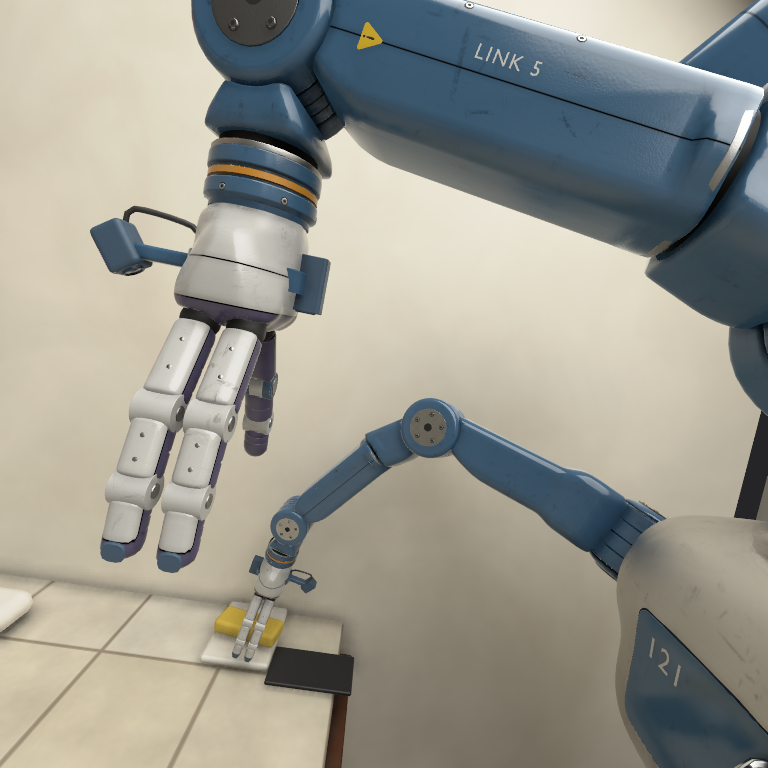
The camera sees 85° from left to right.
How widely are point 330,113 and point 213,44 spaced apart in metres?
0.063

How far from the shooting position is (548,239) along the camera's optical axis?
0.858 m

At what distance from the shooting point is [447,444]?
2.110 ft

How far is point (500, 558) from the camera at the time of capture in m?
0.937

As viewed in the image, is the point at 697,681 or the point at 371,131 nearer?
the point at 371,131

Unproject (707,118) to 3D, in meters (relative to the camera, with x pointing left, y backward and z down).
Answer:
(-0.126, -0.162, -0.103)

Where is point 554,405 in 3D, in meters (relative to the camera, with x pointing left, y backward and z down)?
(-0.366, -0.898, 0.046)

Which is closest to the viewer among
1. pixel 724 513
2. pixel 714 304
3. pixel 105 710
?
pixel 714 304

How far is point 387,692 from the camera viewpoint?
974 millimetres

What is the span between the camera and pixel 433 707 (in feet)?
3.210

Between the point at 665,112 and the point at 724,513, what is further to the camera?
the point at 724,513

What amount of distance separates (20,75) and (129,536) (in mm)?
1112

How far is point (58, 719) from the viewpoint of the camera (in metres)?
0.641

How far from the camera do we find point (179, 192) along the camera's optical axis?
2.774 feet

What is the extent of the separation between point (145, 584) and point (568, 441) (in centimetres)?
99.4

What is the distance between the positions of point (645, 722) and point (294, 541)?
53.8 cm

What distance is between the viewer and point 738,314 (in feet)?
0.639

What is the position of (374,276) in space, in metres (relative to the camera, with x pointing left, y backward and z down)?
(0.020, -0.866, -0.223)

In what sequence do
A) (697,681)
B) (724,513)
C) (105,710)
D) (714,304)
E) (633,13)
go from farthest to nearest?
(724,513) > (633,13) > (105,710) > (697,681) > (714,304)

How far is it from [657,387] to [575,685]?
71.3 cm

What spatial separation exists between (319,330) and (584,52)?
74.1 cm

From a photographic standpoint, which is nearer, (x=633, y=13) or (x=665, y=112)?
(x=665, y=112)

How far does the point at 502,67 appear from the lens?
0.175 m
